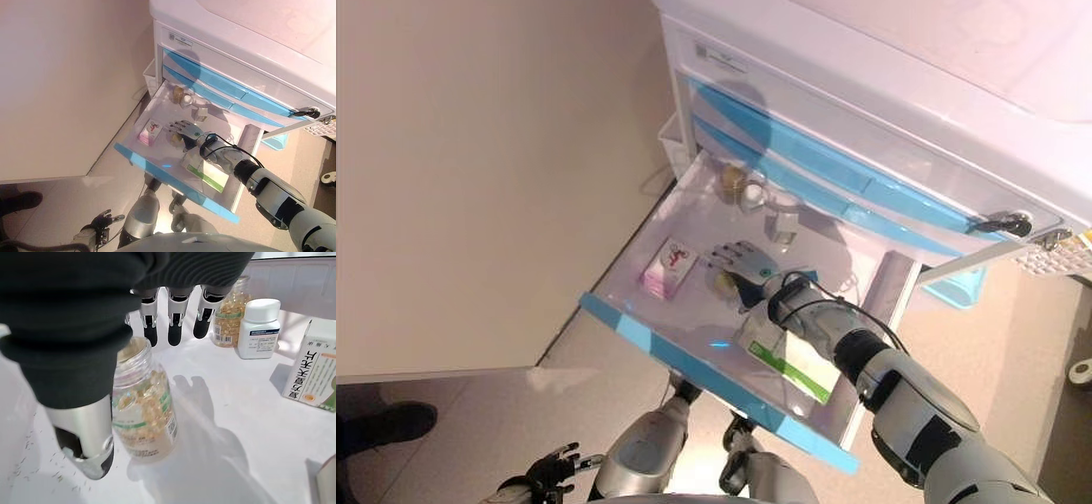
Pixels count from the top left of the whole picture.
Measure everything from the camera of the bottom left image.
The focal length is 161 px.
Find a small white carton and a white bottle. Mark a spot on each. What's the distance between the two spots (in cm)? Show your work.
Small white carton: pixel (311, 367), depth ≈ 13.4 cm
White bottle: pixel (257, 325), depth ≈ 19.8 cm
Gap across the image ≈ 5.8 cm
Depth gap = 19.8 - 13.4 = 6.4 cm
Total distance = √(gap across the image² + depth gap²) = √(5.8² + 6.4²) = 8.6 cm
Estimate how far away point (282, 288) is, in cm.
22.5
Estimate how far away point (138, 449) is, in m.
0.126
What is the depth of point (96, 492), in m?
0.133
